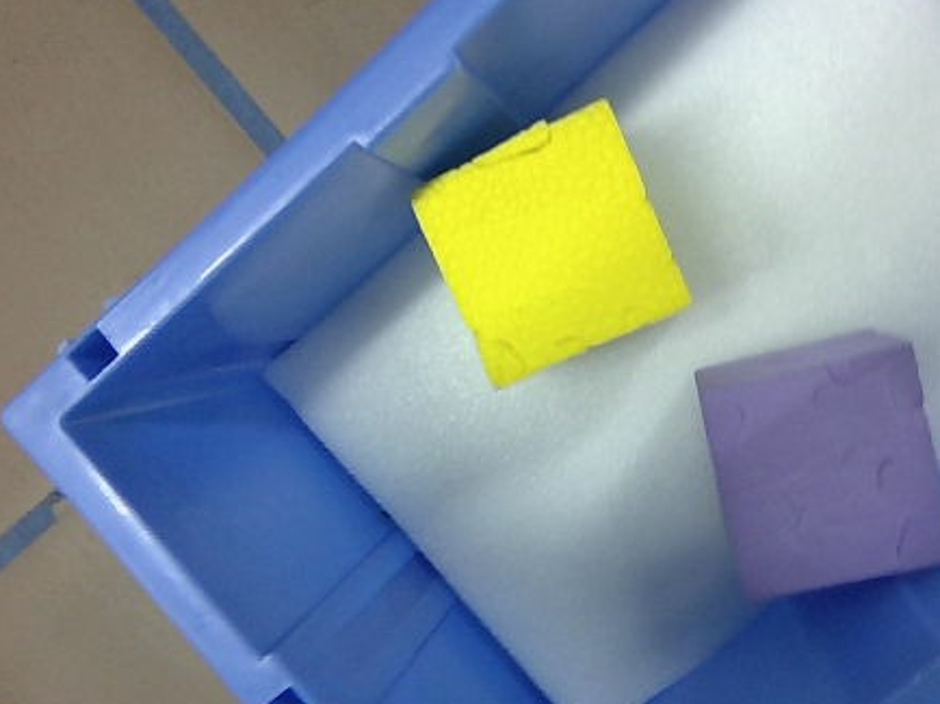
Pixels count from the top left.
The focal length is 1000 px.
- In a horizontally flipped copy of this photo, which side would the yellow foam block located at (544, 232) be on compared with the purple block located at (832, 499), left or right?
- right
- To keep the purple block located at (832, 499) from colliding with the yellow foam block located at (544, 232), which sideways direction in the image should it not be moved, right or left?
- left
